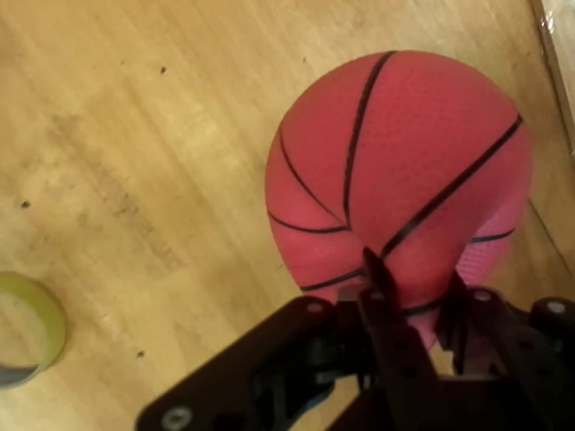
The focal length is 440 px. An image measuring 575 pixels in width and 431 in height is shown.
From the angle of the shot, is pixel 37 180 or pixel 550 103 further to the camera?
pixel 37 180

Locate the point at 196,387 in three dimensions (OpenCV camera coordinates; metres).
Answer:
(-0.019, 0.035, 0.092)

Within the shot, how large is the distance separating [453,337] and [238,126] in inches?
8.50

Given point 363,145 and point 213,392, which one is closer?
point 213,392

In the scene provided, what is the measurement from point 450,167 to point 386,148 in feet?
0.065

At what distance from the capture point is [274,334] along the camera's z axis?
109 millimetres

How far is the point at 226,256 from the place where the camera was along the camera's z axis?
1.061 ft

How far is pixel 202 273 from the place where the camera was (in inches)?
12.94

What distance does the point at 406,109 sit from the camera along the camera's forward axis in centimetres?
13.4

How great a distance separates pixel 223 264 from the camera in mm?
325

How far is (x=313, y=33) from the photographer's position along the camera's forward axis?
286 millimetres

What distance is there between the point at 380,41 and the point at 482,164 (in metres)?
0.181

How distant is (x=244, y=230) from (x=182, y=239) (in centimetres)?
4.6

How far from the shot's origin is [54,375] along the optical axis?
36.2 centimetres

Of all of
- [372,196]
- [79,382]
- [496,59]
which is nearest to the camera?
[372,196]

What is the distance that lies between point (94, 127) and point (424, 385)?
0.300 meters

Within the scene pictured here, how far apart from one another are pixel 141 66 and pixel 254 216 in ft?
0.411

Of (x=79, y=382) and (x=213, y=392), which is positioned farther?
(x=79, y=382)

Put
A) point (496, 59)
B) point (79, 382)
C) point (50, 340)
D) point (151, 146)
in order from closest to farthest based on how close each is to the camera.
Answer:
point (496, 59)
point (151, 146)
point (50, 340)
point (79, 382)

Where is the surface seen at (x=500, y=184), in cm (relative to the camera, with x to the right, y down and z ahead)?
(6.6, -1.0, 13.1)

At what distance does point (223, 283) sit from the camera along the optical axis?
32.8cm

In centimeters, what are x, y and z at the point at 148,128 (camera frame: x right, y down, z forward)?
(-9.5, -6.0, 31.3)

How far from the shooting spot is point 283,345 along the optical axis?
0.342 ft
